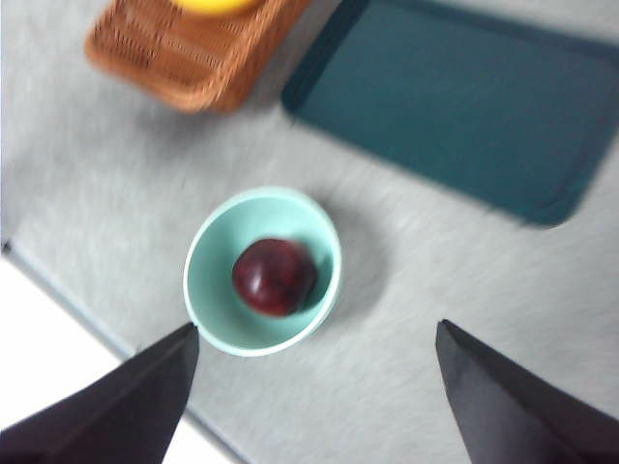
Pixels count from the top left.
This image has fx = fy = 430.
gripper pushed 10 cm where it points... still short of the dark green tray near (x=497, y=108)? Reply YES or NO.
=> YES
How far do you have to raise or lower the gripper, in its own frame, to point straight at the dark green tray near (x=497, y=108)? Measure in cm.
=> 3.7 cm up
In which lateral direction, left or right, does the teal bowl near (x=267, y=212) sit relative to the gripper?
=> Left
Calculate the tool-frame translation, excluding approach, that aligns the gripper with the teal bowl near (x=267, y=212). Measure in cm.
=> 4.1 cm left / 4.1 cm down
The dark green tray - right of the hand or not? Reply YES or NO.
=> YES
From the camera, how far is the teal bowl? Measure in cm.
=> ~35.1 cm
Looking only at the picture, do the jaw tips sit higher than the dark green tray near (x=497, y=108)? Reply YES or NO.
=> NO
